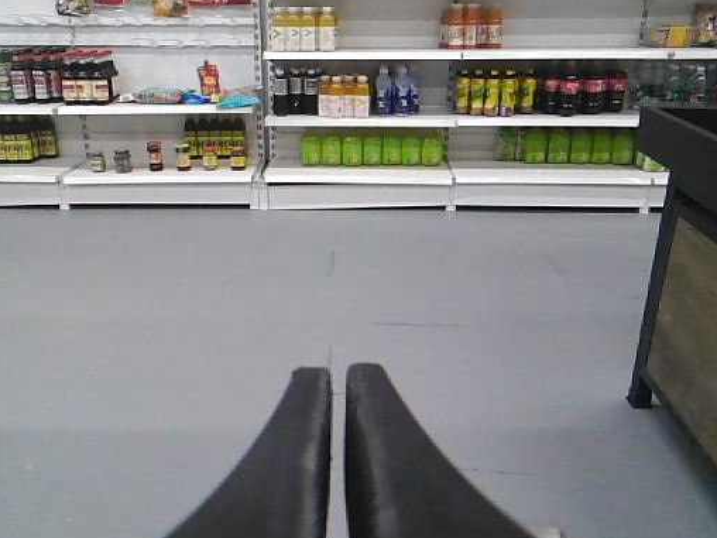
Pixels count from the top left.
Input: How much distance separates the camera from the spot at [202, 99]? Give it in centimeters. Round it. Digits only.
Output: 321
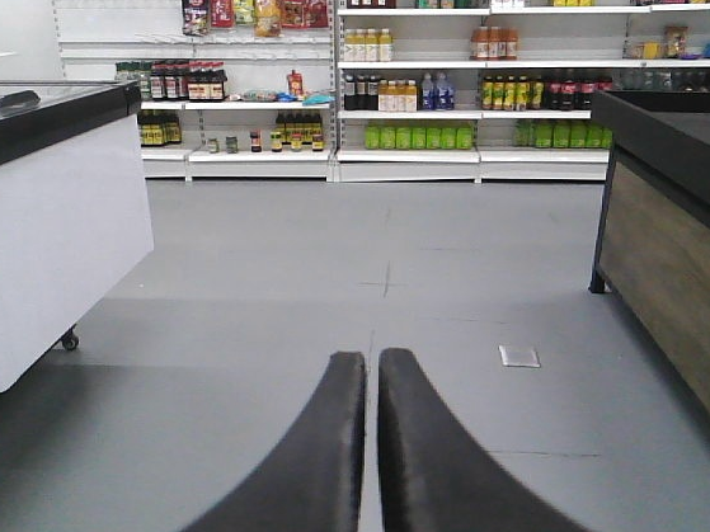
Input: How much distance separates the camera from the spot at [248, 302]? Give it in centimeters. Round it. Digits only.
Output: 235
